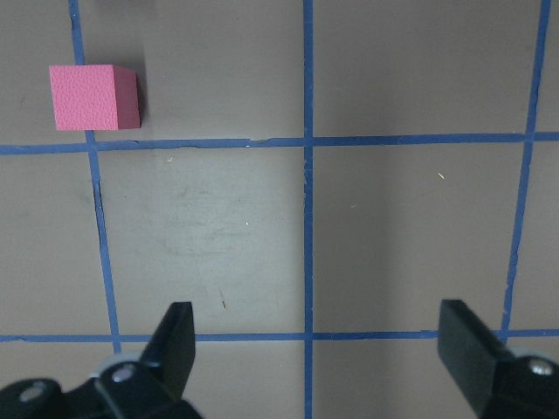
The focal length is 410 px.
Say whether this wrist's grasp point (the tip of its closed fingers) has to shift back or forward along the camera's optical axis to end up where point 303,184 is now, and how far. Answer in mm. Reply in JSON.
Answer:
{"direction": "forward", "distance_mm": 299}

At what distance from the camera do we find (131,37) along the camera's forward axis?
423mm

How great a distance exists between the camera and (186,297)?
49.4cm

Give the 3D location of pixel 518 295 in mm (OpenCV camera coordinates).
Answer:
(278, 105, 488)

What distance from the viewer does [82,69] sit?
37.5 centimetres

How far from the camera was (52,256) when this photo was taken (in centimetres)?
48.3

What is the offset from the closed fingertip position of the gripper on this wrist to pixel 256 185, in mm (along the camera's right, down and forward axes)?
(-46, -64, 300)

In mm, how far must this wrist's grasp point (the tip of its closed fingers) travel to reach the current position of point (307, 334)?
364

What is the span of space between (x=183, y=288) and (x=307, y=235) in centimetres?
16.3

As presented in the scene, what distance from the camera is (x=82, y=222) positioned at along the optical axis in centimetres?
47.2

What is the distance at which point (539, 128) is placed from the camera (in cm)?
44.0

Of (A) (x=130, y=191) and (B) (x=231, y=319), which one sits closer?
(A) (x=130, y=191)

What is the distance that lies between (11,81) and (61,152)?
88mm

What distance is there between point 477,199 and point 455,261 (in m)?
0.076

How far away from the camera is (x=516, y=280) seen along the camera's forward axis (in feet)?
1.586

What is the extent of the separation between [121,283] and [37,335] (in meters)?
0.134

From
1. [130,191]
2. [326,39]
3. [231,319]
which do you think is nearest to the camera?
[326,39]

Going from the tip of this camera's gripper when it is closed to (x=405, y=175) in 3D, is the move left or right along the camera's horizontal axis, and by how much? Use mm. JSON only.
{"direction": "right", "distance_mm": 121}

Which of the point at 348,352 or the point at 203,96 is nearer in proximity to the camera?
the point at 203,96

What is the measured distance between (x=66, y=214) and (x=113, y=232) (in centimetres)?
5.6

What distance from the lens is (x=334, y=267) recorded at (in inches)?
18.98

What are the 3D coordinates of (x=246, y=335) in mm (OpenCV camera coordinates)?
(-49, 158, 505)

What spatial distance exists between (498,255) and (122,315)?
1.493ft

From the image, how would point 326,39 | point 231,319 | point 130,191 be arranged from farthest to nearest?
1. point 231,319
2. point 130,191
3. point 326,39

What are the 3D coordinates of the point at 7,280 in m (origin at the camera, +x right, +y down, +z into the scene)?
(-0.337, 0.087, 0.491)

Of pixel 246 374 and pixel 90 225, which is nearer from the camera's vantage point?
pixel 90 225

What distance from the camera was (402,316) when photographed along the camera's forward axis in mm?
496
